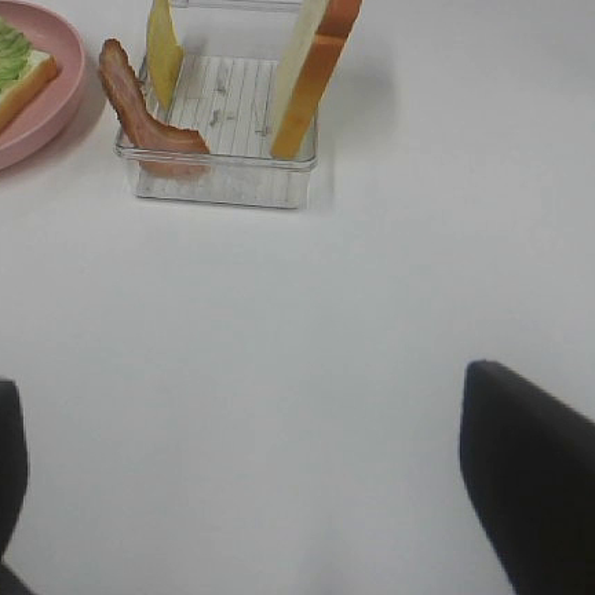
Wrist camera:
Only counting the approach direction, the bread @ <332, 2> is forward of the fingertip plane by 33.9 centimetres.
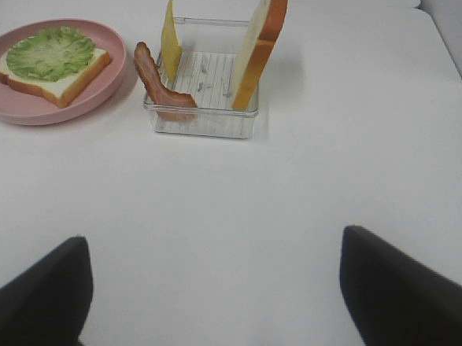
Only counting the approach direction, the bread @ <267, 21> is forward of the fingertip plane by 33.9 centimetres.
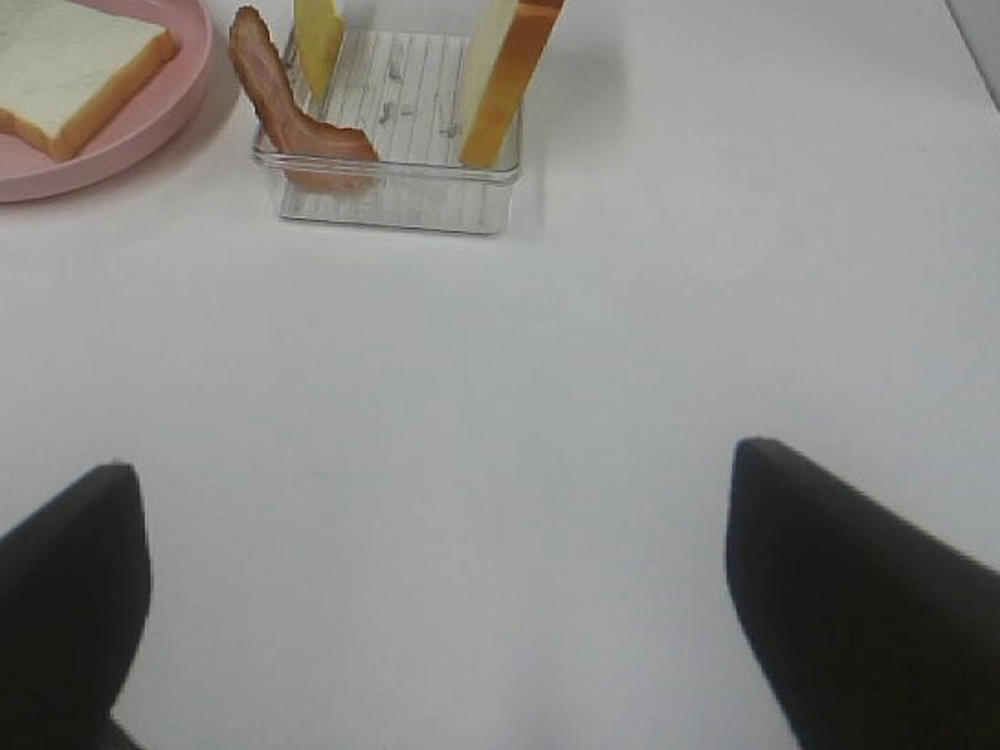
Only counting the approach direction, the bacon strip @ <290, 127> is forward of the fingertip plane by 35.7 centimetres.
